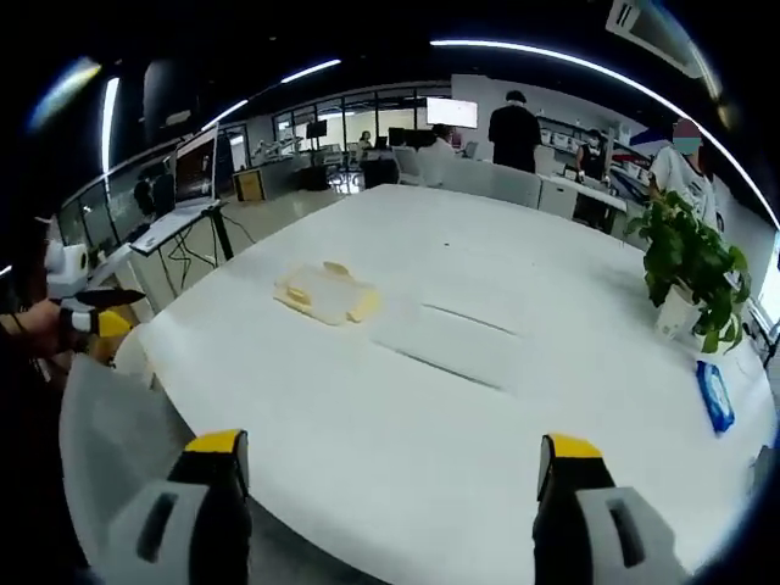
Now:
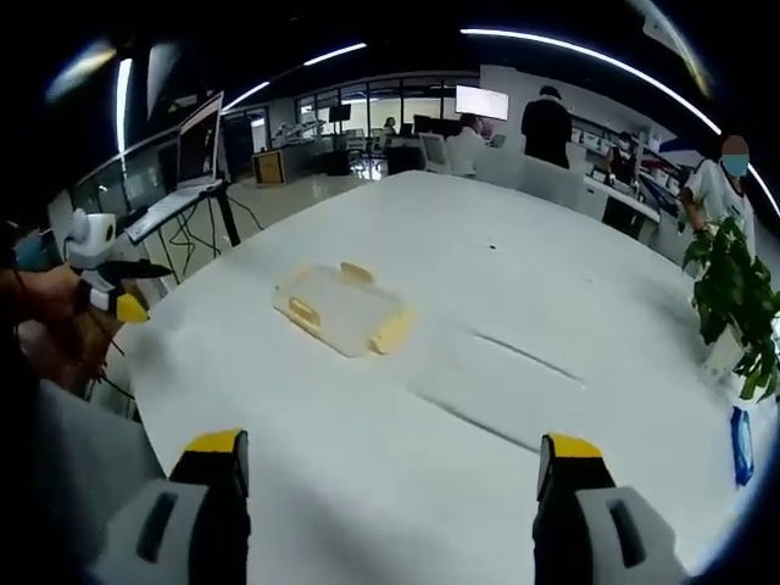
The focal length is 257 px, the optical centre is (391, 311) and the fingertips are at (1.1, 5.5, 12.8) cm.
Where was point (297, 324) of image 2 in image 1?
[292, 307]
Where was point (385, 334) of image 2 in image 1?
[360, 309]
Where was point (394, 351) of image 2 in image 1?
[366, 320]
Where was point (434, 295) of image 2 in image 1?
[399, 282]
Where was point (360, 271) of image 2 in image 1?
[338, 267]
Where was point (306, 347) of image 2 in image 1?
[299, 322]
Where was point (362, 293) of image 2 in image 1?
[342, 284]
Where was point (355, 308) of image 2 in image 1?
[336, 293]
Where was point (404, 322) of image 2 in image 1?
[376, 300]
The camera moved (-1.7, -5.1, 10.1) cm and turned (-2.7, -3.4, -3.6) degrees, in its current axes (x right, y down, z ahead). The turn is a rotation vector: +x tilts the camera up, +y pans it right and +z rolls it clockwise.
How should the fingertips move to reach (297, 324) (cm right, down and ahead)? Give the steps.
Match in image 1: (292, 307)
Lens distortion: too large to triangulate
Depth ≈ 31.0 cm
Right of the camera ≈ -11.8 cm
Down from the camera ≈ 1.7 cm
Offset = (right, down, depth) - fingertips = (-11.8, 1.7, 31.0) - (1.1, 5.5, 12.8) = (-12.9, -3.8, 18.2) cm
Between the fingers? no
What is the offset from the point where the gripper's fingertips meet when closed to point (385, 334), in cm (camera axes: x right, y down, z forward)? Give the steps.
Match in image 1: (360, 309)
Lens distortion: small
Corrected for the turn = (360, 309) rotated by (2.7, 3.4, 3.6) degrees = (376, 295)
Shift in y = 295 - 334 = -39 px
Pixels from centre = 295 - 311 = -16 px
Depth = (focal length × move down - pixels from centre × move ahead) / shift = (257 × (-5.1) - (-16) × 10.1) / (-39) = (-1310.7 - (-161.6)) / (-39) = -1149.1 / (-39) = 29.5 cm
Right of the camera = (x - centre x) × depth / focal length = (385 - 391) × 29.5 / 257 = -0.7 cm
Down from the camera = (y - centre y) × depth / focal length = (334 - 311) × 29.5 / 257 = 2.6 cm
Offset = (right, down, depth) - fingertips = (-0.7, 2.6, 29.5) - (1.1, 5.5, 12.8) = (-1.8, -2.9, 16.7) cm
Between the fingers? no
